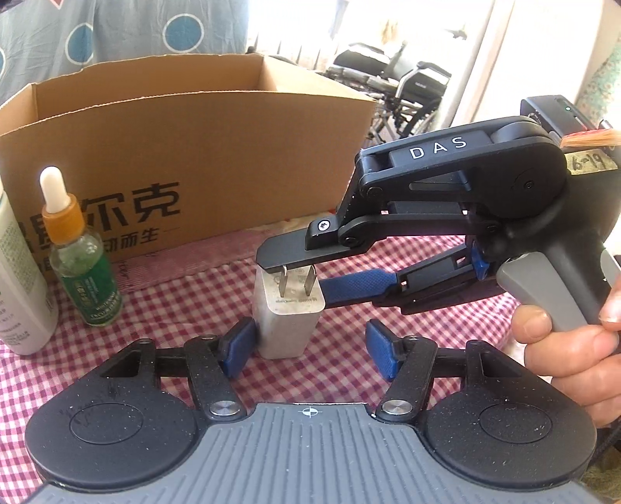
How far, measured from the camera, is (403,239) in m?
0.245

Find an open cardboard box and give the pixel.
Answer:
(186, 154)

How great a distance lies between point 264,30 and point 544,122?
5.381ft

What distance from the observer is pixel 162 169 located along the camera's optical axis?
147mm

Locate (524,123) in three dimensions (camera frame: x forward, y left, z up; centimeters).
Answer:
(7.1, -7.1, 4.4)

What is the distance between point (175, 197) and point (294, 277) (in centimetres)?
9.9

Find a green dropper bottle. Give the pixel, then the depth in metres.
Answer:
(83,271), 0.105 metres

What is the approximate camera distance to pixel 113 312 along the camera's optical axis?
0.132 meters

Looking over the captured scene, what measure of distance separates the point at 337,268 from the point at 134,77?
0.973ft

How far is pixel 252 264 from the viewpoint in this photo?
190mm

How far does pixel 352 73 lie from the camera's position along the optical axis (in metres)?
1.092

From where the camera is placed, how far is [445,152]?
7.8cm

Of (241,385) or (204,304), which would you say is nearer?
(241,385)

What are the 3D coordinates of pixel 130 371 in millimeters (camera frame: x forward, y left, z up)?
(77, 60, -38)

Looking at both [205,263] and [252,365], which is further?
[205,263]

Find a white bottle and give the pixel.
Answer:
(19, 294)

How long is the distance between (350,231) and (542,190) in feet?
0.248

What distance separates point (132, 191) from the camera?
0.144m

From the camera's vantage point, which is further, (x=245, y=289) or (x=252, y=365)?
(x=245, y=289)

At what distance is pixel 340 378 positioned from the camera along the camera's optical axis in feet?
0.475

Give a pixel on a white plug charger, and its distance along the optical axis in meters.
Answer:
[285,317], 0.114 meters
